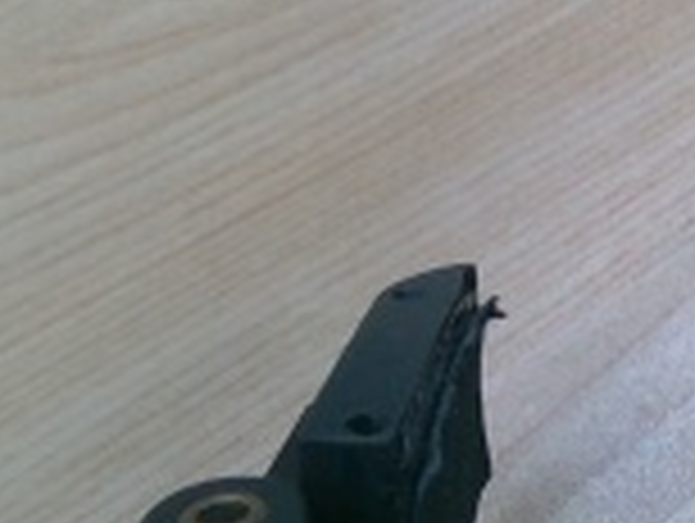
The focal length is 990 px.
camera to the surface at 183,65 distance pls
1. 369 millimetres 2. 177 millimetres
2
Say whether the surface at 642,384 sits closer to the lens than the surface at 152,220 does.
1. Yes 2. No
1
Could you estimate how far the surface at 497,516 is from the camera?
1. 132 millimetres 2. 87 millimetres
1
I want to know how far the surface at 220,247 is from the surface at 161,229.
10 millimetres
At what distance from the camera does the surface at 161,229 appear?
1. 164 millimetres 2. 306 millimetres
1
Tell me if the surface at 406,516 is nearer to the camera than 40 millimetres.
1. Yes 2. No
2
